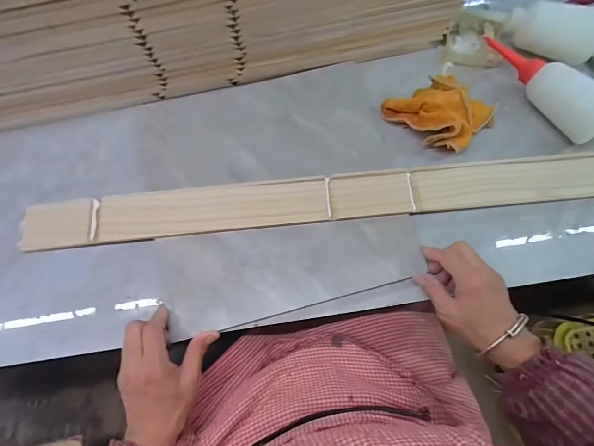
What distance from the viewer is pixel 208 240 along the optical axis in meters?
0.413

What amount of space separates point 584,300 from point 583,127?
0.822 m

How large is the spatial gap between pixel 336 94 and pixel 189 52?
189mm

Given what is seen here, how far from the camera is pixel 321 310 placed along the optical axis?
1.278 feet

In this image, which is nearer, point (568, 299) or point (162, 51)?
point (162, 51)

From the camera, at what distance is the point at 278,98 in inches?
17.76

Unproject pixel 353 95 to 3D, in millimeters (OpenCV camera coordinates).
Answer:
(78, -174, 457)

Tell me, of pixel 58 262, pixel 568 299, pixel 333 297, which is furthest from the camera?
pixel 568 299

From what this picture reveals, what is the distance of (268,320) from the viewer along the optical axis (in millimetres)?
383

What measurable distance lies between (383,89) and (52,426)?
1271 mm

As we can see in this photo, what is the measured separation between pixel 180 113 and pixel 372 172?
0.266m

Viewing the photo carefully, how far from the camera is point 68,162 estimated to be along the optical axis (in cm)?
46.3

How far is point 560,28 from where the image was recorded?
429 mm

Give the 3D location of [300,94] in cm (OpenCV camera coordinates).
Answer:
(0.5, -17.2, 45.3)

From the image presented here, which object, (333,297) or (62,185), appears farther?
(62,185)

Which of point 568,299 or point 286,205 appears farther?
point 568,299

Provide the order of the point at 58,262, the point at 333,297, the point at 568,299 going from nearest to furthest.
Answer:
the point at 333,297, the point at 58,262, the point at 568,299

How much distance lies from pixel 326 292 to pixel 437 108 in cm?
25.9

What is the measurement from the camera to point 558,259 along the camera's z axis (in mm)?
375

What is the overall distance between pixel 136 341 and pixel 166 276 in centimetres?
8.2

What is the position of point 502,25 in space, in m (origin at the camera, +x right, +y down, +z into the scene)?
(0.272, -0.261, 0.437)

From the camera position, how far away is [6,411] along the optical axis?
101.6 centimetres

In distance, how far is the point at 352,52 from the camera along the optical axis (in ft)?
1.488
